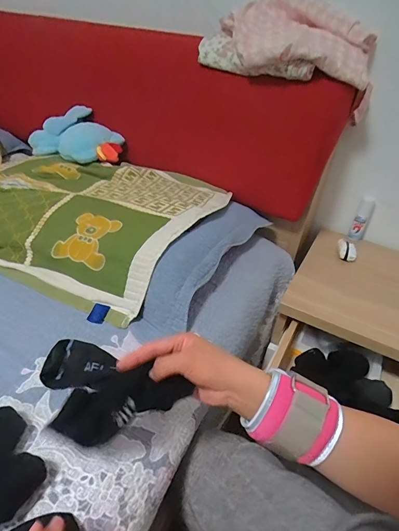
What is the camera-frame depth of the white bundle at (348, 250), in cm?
88.3
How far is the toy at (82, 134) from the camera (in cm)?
91.0
